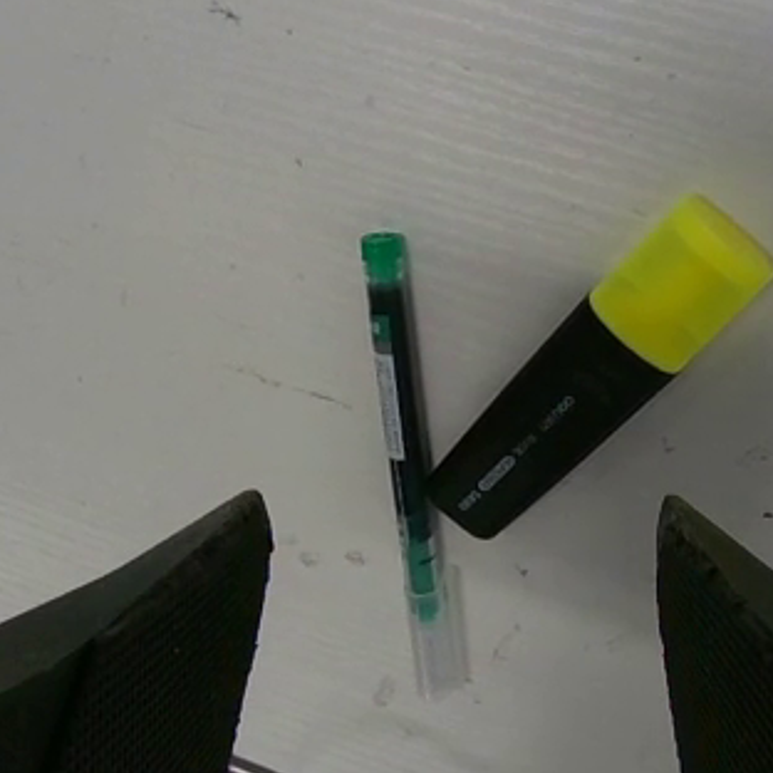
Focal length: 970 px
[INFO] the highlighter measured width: 2.6 cm
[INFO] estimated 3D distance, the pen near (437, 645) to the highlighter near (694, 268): 14.2 cm
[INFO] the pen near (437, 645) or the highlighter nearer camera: the highlighter
